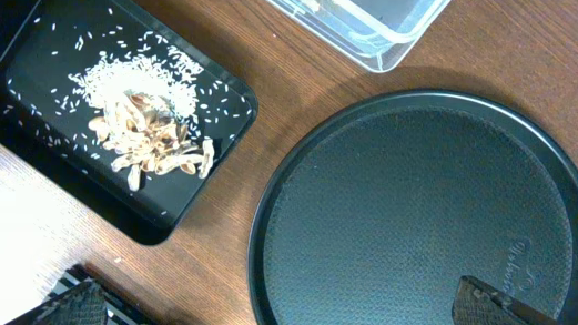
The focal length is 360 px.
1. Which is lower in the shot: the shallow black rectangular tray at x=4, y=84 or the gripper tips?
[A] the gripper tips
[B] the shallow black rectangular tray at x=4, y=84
A
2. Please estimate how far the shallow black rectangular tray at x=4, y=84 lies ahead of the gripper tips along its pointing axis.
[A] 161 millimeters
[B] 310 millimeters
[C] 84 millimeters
B
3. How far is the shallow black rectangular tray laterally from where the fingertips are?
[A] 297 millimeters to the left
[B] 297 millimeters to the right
A
